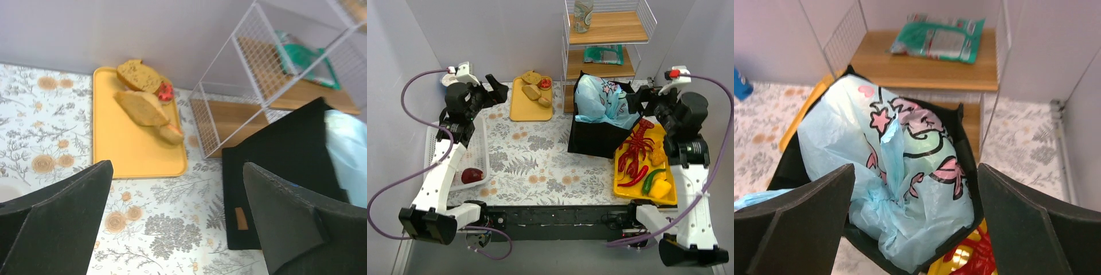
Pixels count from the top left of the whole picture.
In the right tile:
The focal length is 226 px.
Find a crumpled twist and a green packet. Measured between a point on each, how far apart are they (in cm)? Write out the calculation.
Crumpled twist: pixel (884, 189), depth ≈ 30.8 cm
Green packet: pixel (939, 38), depth ≈ 42.9 cm
Gap across the image ≈ 27.5 cm
Depth gap = 42.9 - 30.8 = 12.1 cm
Distance = sqrt(gap across the image^2 + depth gap^2) = sqrt(27.5^2 + 12.1^2) = 30.0 cm
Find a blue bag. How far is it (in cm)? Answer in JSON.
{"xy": [917, 172], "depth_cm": 25.4}
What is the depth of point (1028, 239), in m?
0.08
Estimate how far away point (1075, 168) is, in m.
0.55
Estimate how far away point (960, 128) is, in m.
0.28
